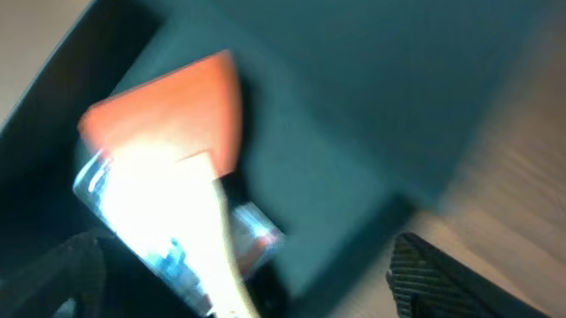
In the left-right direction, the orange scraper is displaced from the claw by 5.4 cm to the left.
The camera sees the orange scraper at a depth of 24.8 cm.
